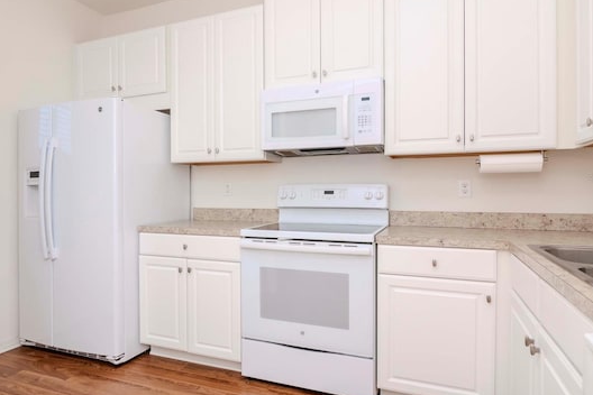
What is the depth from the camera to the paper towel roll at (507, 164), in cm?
208.0
